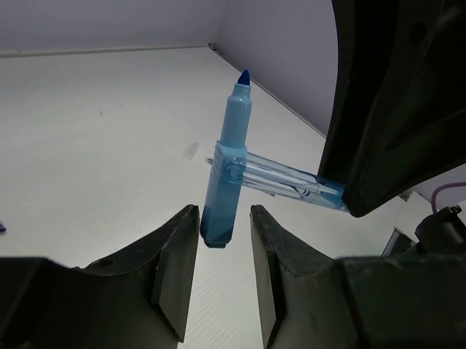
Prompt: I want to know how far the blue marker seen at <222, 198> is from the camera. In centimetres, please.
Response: 12.4

